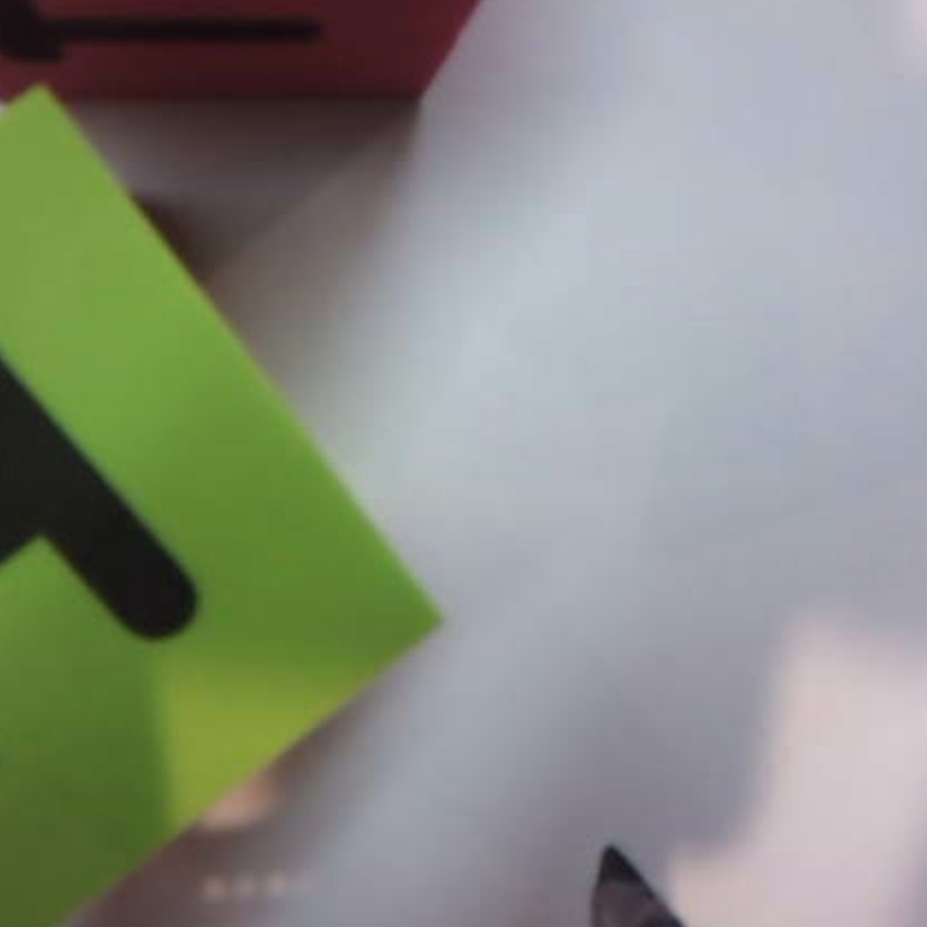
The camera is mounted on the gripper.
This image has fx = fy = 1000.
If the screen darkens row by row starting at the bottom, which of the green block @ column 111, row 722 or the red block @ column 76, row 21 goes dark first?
The green block.
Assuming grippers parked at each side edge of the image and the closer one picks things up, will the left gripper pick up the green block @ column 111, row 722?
Yes.
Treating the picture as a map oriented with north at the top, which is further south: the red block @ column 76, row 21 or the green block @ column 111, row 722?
The green block.
